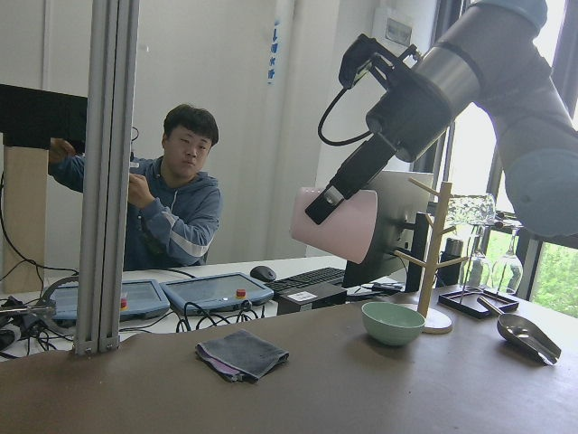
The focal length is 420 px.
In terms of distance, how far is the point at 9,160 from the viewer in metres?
1.077

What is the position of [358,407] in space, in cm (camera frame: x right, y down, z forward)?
(10.6, 28.7, 64.2)

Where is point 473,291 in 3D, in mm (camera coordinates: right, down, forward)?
(549, 215, 1252)

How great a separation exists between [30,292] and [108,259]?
2.131ft

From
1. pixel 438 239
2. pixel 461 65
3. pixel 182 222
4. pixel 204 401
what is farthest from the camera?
pixel 182 222

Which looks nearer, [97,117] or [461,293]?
[97,117]

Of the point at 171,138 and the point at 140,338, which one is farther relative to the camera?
the point at 171,138

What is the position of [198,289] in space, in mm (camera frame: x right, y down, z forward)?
(-273, 211, 1260)

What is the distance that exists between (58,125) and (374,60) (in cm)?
96.0

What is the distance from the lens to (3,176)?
3.616 feet

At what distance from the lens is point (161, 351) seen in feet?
2.399

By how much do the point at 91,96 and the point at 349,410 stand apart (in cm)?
61.1

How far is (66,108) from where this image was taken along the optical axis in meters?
1.122

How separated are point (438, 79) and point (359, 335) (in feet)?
1.974

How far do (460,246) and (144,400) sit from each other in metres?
1.007

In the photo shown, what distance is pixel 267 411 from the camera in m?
0.604

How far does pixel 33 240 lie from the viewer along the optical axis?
1.140m

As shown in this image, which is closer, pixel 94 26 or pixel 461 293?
pixel 94 26

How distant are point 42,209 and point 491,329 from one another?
3.978ft

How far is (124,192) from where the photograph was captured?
67.4 centimetres

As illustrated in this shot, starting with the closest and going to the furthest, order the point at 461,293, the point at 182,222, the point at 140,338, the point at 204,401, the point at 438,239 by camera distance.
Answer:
the point at 204,401 → the point at 140,338 → the point at 438,239 → the point at 461,293 → the point at 182,222

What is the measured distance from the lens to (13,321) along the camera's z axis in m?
0.911

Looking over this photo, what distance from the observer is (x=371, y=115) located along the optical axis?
48.6 cm
